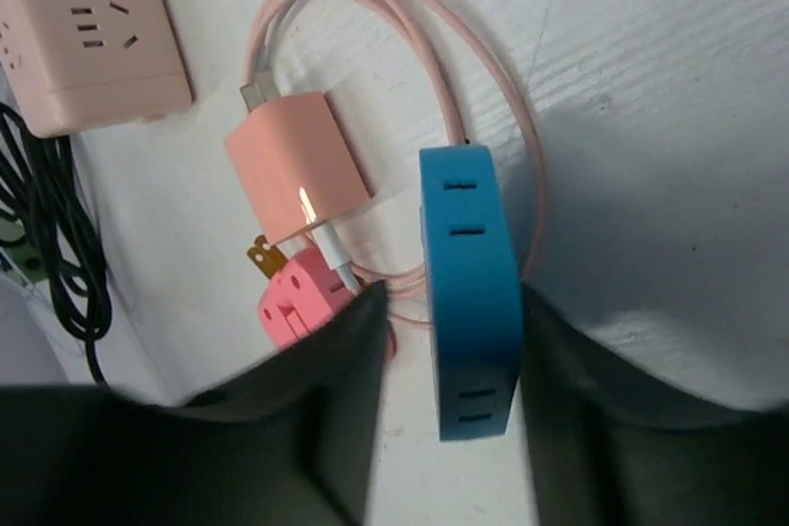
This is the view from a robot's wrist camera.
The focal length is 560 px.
If a sonar at the camera pinged, whose echo would come back last, the pink adapter at pixel column 302, row 298 or the blue plug at pixel column 465, row 248? Answer in JSON. Answer: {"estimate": "the pink adapter"}
After a 90-degree clockwise rotation of the image, is the peach charger at pixel column 295, row 171 positioned above or below the blue plug at pixel column 465, row 248? Answer in JSON. Answer: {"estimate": "above"}
If the peach charger at pixel column 295, row 171 drifted to the right in the image, would it gain clearance from the blue plug at pixel column 465, row 248? Answer in JSON. Answer: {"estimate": "no"}
If the gripper moved right, as seen from its wrist camera, would that carry it toward the pink adapter at pixel column 302, row 298? Answer in JSON. Answer: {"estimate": "no"}
For which would a laser rangefinder at the camera measure a shorter light flight time: the pink adapter at pixel column 302, row 298 or the blue plug at pixel column 465, row 248? Answer in JSON. Answer: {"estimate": "the blue plug"}
Plotting raw top-origin pixel (x, y) centers on a standard y-up chart, which point sits nearer the chart's top, the peach charger at pixel column 295, row 171 or the pink adapter at pixel column 302, row 298? Answer in JSON. Answer: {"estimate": "the pink adapter"}
